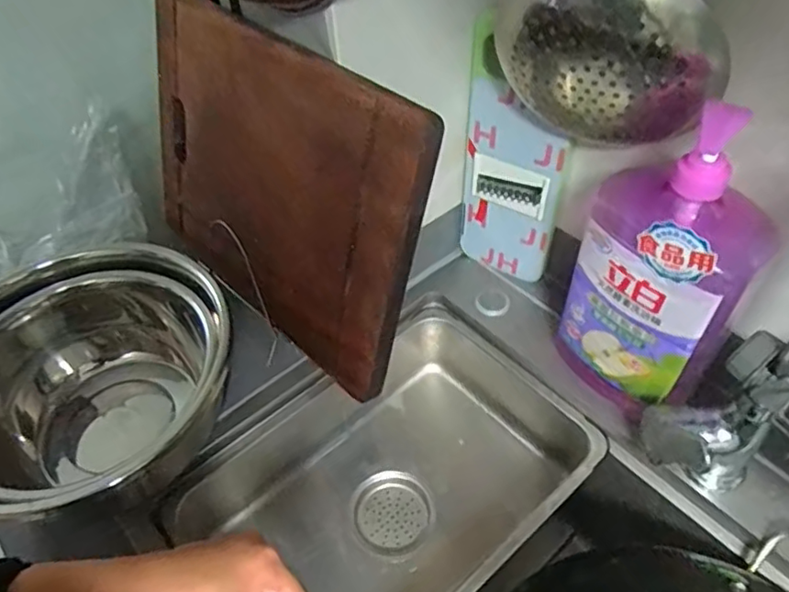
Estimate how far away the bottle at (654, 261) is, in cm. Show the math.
Opposite edges: (749, 109), (591, 388)
Actual size ≈ 25.1 cm
Size in the image = sqrt((749 - 591)^2 + (388 - 109)^2) = 321 px
Focal length ≈ 590 px
Depth = focal length * actual size / size in the image = 590 * 25.1 / 321 = 46.1 cm
